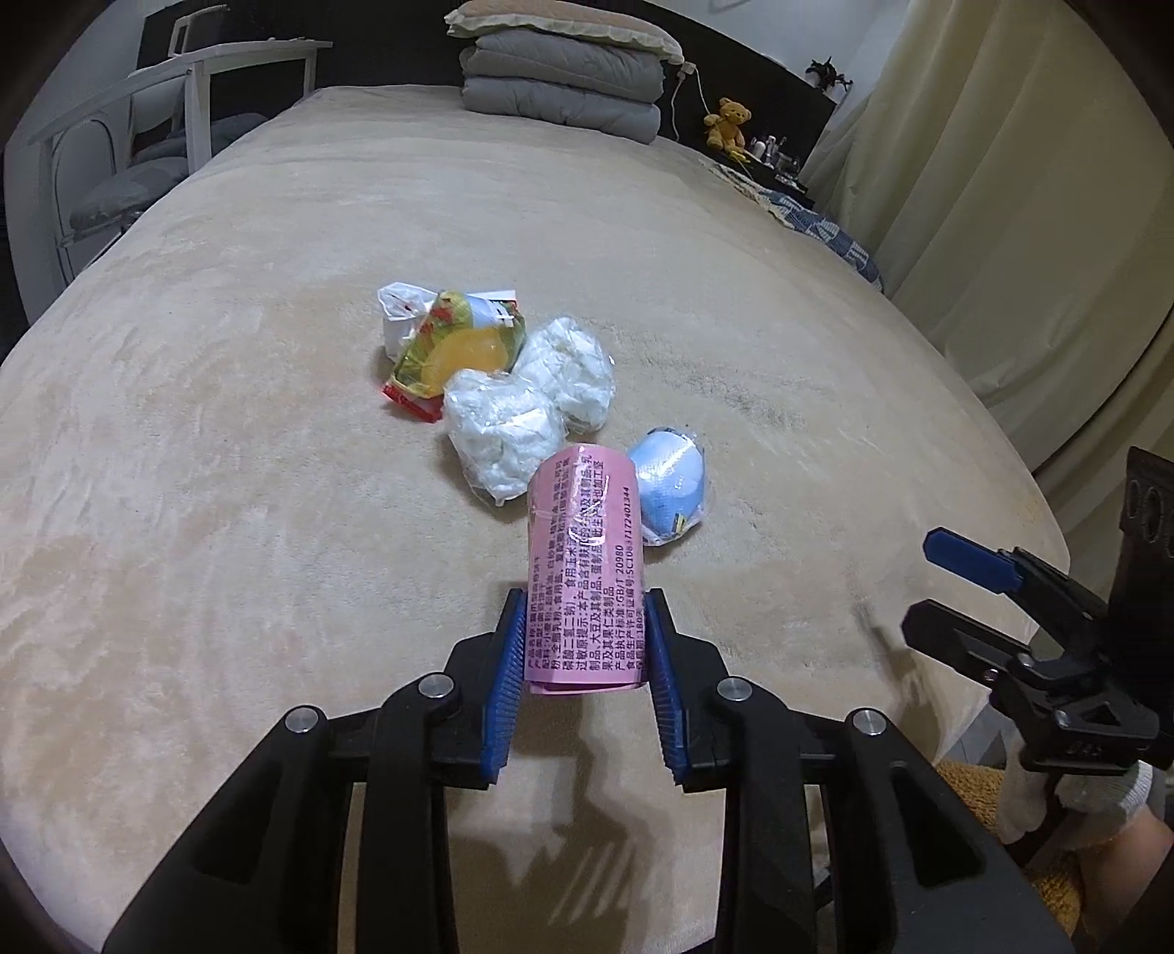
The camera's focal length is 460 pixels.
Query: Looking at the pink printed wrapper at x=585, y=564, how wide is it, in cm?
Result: Looks like 2.8 centimeters.
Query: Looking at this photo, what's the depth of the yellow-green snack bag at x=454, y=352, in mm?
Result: The yellow-green snack bag at x=454, y=352 sits about 189 millimeters away.
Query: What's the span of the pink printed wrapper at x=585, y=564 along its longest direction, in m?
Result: About 0.062 meters, I think.
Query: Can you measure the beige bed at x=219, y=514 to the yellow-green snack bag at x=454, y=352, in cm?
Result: Around 12.8 centimeters.
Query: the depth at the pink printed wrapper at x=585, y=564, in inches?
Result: 4.2 inches.
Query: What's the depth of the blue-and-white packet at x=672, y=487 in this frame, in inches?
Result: About 7.9 inches.
